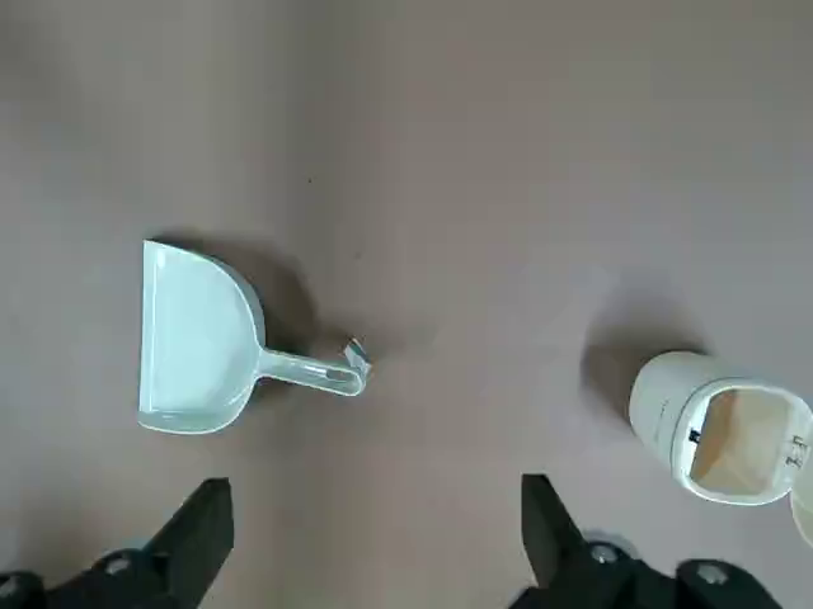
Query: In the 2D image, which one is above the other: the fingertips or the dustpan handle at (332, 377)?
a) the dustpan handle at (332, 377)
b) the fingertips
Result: a
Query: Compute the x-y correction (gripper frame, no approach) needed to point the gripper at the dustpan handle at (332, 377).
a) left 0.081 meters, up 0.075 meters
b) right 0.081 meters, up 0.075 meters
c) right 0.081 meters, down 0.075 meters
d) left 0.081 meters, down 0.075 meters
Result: d
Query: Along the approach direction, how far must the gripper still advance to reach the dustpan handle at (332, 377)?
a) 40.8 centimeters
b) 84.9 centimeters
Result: a
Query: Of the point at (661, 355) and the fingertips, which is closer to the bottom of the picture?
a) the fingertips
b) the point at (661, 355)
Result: a
